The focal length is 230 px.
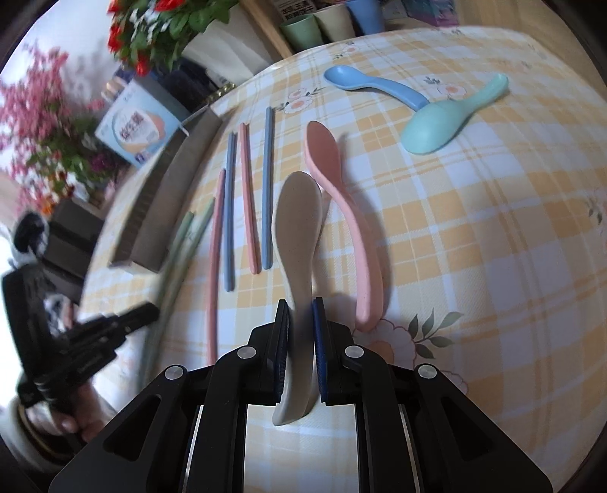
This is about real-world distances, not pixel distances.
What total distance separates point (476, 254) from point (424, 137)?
3.36 inches

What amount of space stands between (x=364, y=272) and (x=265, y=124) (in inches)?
8.77

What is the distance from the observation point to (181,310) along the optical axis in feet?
0.603

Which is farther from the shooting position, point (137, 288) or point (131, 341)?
point (137, 288)

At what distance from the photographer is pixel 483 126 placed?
11.6 centimetres

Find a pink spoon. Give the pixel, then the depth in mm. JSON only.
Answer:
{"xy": [341, 197], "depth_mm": 136}

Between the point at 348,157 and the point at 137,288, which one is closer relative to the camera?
the point at 348,157

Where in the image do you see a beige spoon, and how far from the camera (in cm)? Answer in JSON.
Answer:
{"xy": [298, 220], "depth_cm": 12.5}

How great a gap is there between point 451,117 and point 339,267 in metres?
0.131

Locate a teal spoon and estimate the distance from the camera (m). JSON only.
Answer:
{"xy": [440, 121], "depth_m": 0.119}

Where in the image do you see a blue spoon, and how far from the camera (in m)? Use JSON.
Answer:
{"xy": [379, 85], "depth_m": 0.162}

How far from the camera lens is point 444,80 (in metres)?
0.155

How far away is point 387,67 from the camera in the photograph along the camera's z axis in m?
0.204

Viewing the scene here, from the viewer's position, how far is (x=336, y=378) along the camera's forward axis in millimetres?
66

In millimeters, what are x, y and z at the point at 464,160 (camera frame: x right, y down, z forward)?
(108, -59, 117)

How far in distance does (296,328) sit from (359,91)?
237 millimetres

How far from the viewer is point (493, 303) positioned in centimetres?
8.2

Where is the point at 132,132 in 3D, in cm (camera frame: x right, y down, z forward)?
(-50.5, -36.1, 50.6)

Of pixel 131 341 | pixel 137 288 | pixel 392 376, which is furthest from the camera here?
pixel 137 288

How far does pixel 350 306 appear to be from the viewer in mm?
121

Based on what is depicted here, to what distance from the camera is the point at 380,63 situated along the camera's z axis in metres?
0.215
